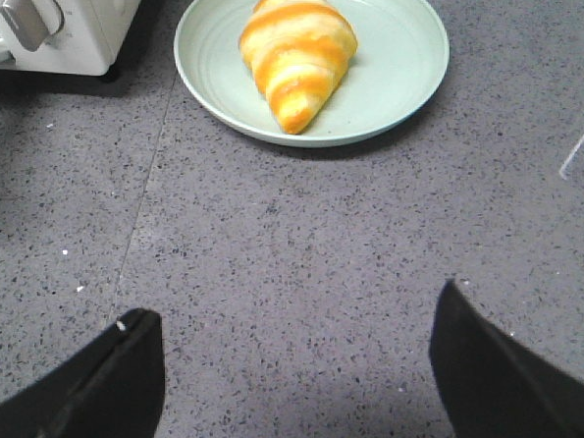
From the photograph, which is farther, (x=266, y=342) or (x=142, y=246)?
(x=142, y=246)

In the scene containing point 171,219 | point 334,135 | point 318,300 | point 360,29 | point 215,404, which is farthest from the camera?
point 360,29

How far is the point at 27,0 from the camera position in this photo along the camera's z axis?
0.273 m

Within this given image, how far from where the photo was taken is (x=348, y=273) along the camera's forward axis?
28.1 centimetres

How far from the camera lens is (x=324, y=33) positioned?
12.69 inches

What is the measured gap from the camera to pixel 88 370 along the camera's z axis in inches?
3.33

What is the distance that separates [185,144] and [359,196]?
124mm

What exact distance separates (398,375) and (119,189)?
20.3 centimetres

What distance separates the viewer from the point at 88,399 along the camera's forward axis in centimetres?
8.0

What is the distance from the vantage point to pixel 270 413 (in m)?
0.242

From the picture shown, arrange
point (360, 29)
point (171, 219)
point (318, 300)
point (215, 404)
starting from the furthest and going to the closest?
1. point (360, 29)
2. point (171, 219)
3. point (318, 300)
4. point (215, 404)

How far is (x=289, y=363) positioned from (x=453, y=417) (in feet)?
0.516

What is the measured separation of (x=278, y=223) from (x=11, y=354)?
161 millimetres

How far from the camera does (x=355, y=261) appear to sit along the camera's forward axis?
28.5 cm

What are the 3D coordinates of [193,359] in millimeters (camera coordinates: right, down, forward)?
(-51, 74, 255)

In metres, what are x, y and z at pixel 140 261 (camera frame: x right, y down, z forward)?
(-0.089, 0.025, 0.284)

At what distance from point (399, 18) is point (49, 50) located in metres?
0.257

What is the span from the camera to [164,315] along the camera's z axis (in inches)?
10.52

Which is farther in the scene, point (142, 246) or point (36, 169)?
point (36, 169)

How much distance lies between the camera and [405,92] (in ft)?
1.133

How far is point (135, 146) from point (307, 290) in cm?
15.7

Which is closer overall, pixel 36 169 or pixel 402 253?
pixel 402 253

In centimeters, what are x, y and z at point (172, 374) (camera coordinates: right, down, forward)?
(-6.2, 8.0, 25.1)
